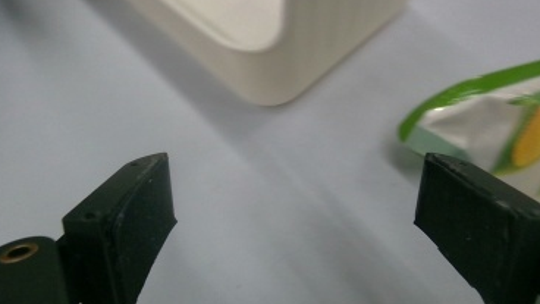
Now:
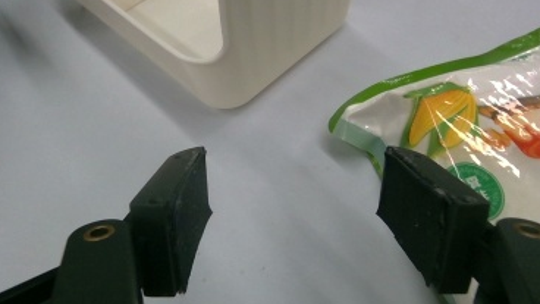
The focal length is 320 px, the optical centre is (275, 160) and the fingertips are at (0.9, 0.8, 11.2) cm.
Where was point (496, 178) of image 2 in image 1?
out of view
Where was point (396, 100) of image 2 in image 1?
[497, 107]
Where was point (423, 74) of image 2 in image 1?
[525, 72]
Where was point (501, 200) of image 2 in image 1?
out of view
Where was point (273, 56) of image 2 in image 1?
[330, 44]
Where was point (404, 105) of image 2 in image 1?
[507, 113]
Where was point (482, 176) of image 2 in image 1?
out of view
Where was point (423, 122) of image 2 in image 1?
[538, 138]
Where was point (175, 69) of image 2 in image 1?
[207, 56]
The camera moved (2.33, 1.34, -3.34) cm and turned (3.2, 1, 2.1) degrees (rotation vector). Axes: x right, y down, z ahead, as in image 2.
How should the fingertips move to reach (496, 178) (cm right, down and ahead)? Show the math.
Same point in image 1: out of view, so can't triangulate
Depth ≈ 13.4 cm
Right of the camera ≈ 9.4 cm
Down from the camera ≈ 0.7 cm
Offset = (right, down, depth) − fingertips = (9.4, 0.7, 13.4) − (0.9, 0.8, 11.2) = (8.5, -0.1, 2.2) cm
Would the fingertips close on that exact spot? no
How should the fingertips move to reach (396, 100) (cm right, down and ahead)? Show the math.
Same point in image 1: (497, 107)
Lens distortion: small
Corrected for the turn = (497, 107) rotated by (-3.2, -1, -2.1) degrees = (485, 118)
Disparity in x = 485 − 396 = 89 px
Pixels from centre = 485 − 275 = 210 px
Depth = (focal length × move right − pixels from centre × move ahead) / disparity = (320 × 2.33 − 210 × (-3.34)) / 89 = (745.6 − (-701.4)) / 89 = 1447 / 89 = 16.3 cm
Right of the camera = (x − centre x) × depth / focal length = (396 − 275) × 16.3 / 320 = 6.2 cm
Down from the camera = (y − centre y) × depth / focal length = (100 − 160) × 16.3 / 320 = -3.1 cm
Offset = (right, down, depth) − fingertips = (6.2, -3.1, 16.3) − (0.9, 0.8, 11.2) = (5.3, -3.9, 5.1) cm
Would the fingertips close on that exact spot? no
